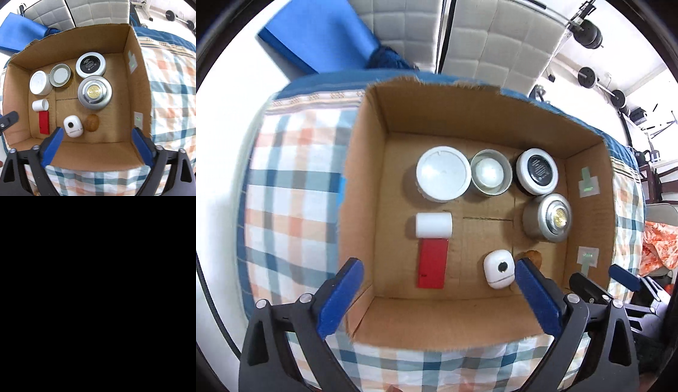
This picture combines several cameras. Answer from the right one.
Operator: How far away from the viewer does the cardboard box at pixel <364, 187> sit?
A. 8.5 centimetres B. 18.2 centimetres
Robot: B. 18.2 centimetres
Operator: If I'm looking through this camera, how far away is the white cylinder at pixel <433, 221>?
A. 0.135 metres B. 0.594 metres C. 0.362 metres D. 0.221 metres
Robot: D. 0.221 metres
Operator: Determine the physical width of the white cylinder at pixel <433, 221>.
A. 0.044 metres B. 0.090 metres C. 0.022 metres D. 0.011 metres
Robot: A. 0.044 metres
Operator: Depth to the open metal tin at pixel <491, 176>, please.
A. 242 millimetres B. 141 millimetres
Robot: A. 242 millimetres
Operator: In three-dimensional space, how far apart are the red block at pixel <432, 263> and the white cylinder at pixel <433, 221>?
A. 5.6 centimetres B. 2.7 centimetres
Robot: A. 5.6 centimetres
